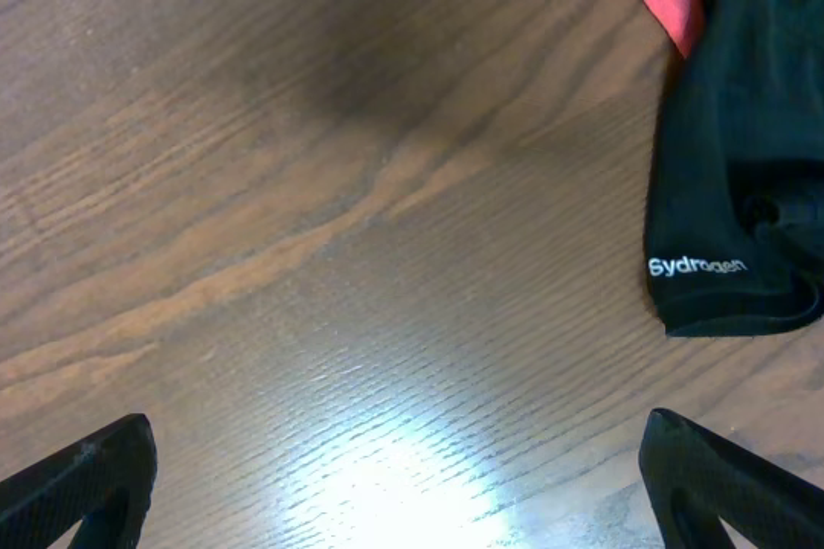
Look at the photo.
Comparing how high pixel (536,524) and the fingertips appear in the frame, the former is lower.
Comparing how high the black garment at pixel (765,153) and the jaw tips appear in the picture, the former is higher.
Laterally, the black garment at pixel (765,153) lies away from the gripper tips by 0.18 m right.
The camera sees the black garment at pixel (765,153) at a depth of 0.24 m.
